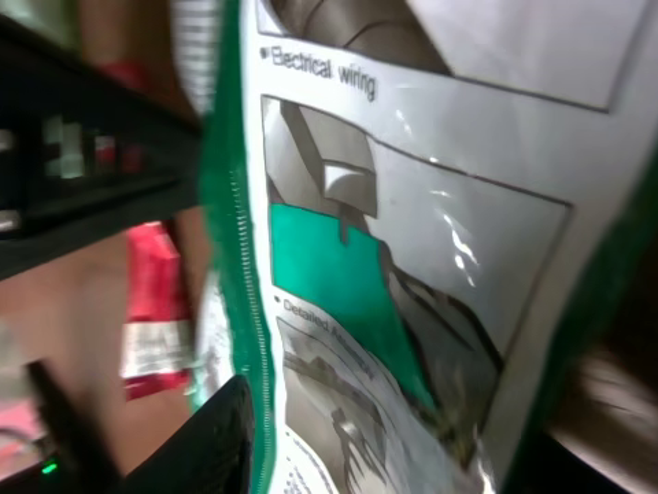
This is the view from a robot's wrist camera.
Prompt: Guess how far pixel 99,210 is from the lens. Tell me briefly.
Response: 12.4 cm or so.

Prompt: Judging by depth only, is pixel 527,184 nearer to the viewer than pixel 43,73?
Response: yes

Prompt: Is pixel 476,25 less than 5 cm out from the lens?
Response: no

Prompt: Is pixel 407,74 nearer the camera than pixel 185,268, or is it the reverse? Tell me briefly.
Response: Pixel 407,74 sits closer.

Prompt: the depth at pixel 409,135? Tell me briefly.
Response: The depth is 8.7 cm.

Prompt: What's the as-the-crow-flies distance from pixel 43,73 to pixel 476,25? Tell me briefly.
Response: About 9.6 cm, straight-line.

